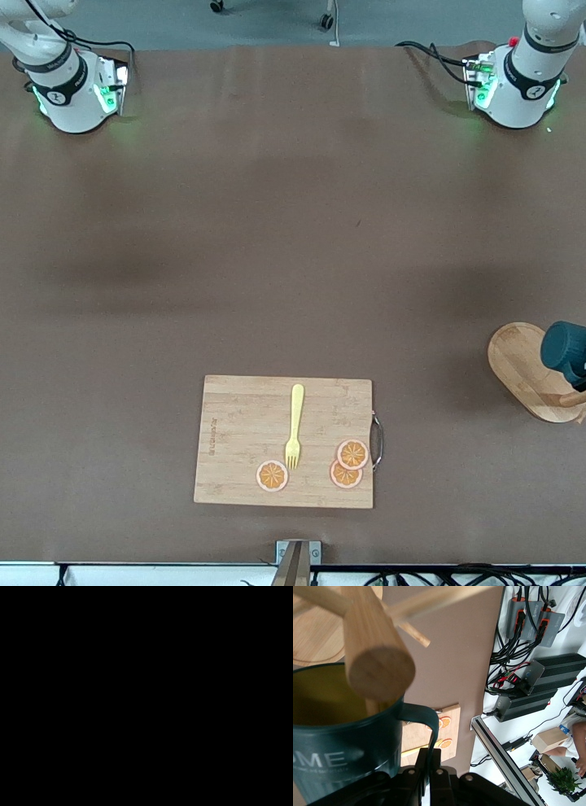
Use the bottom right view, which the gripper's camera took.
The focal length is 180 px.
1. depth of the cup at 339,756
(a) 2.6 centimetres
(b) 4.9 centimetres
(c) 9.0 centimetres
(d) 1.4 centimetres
(c) 9.0 centimetres
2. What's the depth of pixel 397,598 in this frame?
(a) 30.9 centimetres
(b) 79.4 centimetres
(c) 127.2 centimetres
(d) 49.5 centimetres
(a) 30.9 centimetres
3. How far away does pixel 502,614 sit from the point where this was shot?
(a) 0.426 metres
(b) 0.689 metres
(a) 0.426 metres
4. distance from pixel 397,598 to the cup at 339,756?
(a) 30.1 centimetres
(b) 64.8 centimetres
(a) 30.1 centimetres
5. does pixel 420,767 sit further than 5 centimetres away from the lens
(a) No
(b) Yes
(b) Yes
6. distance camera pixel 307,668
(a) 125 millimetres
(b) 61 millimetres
(a) 125 millimetres
